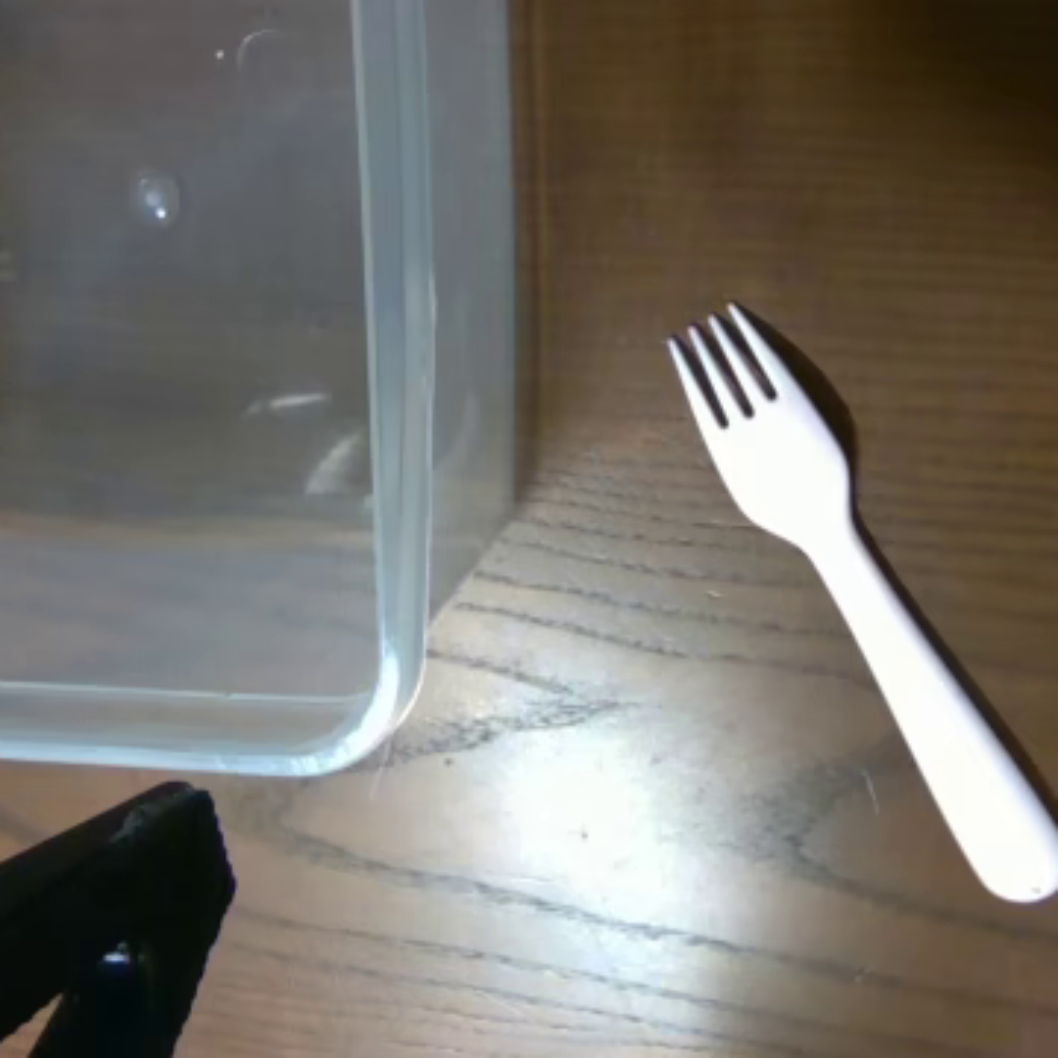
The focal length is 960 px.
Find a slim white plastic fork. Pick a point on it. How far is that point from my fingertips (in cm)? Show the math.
Where the fingertips would meet: pixel (650, 875), depth ≈ 9.5 cm
Slim white plastic fork: pixel (774, 451), depth ≈ 21.2 cm
Ahead = object depth − fingertip depth = 21.2 − 9.5 = 11.7 cm
Right of the fingertips ≈ 2.7 cm
Down from the fingertips ≈ -5.1 cm
Distance = √(ahead² + right² + down²) = √(11.7² + 2.7² + (-5.1)²) = 13.0 cm
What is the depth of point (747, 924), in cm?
24.6
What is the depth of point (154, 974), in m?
0.085
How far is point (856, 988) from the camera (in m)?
0.246
